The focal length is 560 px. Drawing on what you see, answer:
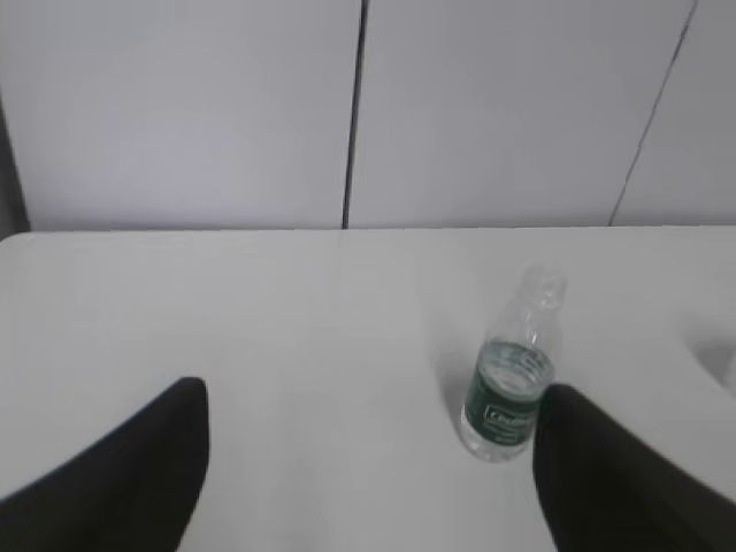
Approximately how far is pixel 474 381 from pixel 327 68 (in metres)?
0.397

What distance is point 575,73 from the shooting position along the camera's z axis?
70.1 centimetres

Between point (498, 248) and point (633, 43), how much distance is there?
0.964 feet

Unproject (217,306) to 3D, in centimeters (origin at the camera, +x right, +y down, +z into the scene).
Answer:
(-16.2, 5.3, 61.0)

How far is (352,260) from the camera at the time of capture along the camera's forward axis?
0.699 meters

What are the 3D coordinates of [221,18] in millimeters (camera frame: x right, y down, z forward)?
(-156, -253, 607)

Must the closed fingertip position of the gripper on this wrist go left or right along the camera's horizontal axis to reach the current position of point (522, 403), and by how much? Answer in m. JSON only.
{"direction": "right", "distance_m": 0.113}

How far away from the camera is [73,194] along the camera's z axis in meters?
0.699

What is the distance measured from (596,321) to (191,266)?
1.531 feet

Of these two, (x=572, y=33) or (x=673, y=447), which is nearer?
(x=673, y=447)

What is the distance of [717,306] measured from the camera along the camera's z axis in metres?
0.677

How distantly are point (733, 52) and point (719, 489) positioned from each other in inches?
21.32

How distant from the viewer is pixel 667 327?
25.11 inches

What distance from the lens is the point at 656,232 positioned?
0.812m

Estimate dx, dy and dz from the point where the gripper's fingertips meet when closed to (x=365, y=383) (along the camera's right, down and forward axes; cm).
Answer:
(-0.5, 8.8, 41.4)

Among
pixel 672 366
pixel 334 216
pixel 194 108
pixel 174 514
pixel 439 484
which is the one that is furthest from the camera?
pixel 334 216

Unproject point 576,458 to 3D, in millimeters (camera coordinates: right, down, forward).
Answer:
(36, 35, 99)

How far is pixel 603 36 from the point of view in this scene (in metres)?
0.679

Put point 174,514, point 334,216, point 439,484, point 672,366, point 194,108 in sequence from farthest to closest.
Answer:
point 334,216, point 194,108, point 672,366, point 439,484, point 174,514

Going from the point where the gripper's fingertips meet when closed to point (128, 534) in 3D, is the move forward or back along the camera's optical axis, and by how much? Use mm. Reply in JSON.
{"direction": "back", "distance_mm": 38}

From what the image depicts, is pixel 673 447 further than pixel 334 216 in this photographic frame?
No

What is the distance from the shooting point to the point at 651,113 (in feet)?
2.469

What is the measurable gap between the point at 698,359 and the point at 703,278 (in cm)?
17.0

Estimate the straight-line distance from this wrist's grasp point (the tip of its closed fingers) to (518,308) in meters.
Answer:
0.318

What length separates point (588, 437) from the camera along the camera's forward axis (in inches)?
3.74

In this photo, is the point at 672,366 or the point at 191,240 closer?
the point at 672,366

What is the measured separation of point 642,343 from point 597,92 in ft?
1.050
